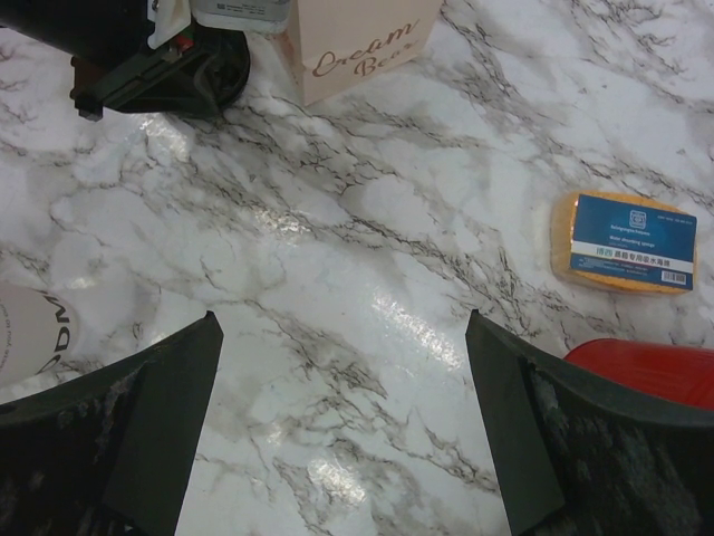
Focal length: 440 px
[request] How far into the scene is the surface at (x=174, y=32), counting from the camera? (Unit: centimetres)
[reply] Looks like 20.2cm.
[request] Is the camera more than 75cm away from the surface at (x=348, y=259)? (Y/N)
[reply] N.
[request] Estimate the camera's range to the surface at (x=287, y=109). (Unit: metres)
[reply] Approximately 0.367m.
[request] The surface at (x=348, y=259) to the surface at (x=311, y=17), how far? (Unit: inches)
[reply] It's about 6.9in.
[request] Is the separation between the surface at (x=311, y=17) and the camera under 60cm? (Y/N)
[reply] Y.
